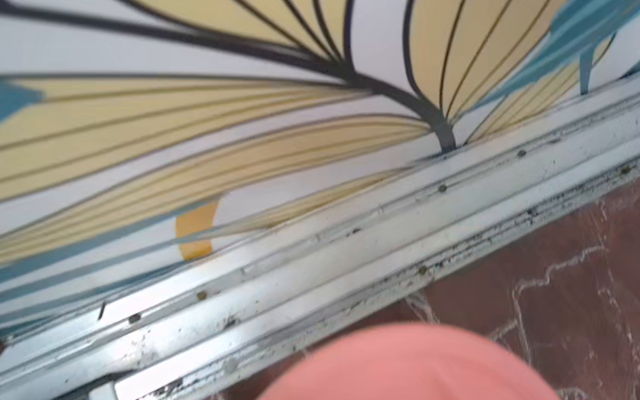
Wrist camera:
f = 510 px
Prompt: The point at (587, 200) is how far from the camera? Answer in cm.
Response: roughly 24.4 cm

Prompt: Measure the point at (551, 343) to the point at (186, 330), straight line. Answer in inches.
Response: roughly 7.3 in

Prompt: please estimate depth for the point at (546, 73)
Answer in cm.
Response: roughly 23.5 cm

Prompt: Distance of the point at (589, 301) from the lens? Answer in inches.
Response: roughly 9.2 in

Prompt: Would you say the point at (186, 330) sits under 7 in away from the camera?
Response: no

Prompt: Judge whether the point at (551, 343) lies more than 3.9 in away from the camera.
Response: yes

